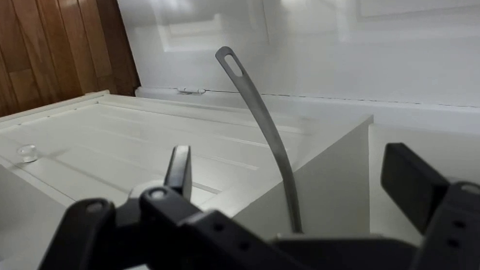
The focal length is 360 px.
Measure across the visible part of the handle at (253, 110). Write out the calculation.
Physical size ≈ 18.7 cm
Endpoints: (225, 46), (300, 214)
Size in pixels = √((300 − 225)² + (214 − 46)²) = 184 px
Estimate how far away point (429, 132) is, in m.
0.450
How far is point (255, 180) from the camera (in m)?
0.368
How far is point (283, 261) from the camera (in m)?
0.076
